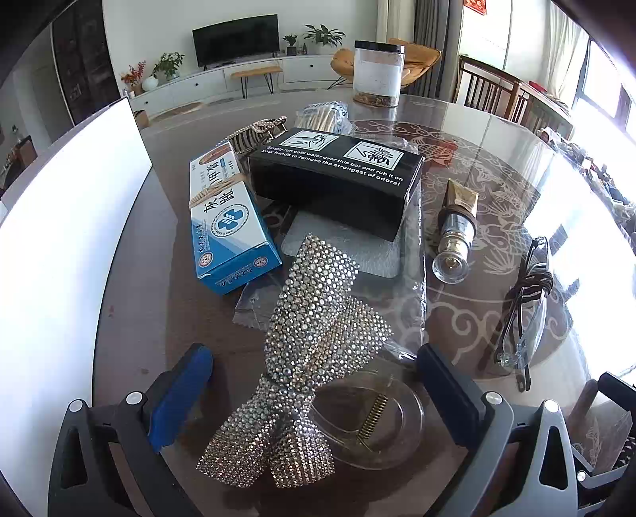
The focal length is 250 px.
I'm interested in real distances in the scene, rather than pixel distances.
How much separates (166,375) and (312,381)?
0.06 metres

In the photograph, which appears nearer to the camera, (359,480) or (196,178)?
(359,480)

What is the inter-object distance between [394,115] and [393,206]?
0.30 metres

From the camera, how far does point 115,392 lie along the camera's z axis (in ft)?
0.32

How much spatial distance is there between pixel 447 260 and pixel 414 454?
10.2 cm

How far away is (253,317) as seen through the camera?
0.12 metres

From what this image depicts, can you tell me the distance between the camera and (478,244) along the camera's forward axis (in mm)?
156

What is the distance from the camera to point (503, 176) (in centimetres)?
22.4

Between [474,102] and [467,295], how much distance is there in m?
2.49

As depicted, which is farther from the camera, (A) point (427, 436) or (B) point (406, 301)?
(B) point (406, 301)

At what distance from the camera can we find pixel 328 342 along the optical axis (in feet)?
0.24

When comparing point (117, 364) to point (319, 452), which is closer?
point (319, 452)

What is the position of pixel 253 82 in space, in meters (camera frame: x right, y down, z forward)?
(-0.607, -1.996, 1.892)

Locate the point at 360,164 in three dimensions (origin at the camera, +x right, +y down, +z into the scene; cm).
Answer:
(2.7, -6.2, 12.5)

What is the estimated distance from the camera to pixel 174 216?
0.17 m

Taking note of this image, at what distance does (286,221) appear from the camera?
152 mm

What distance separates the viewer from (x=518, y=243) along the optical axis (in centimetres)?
15.9
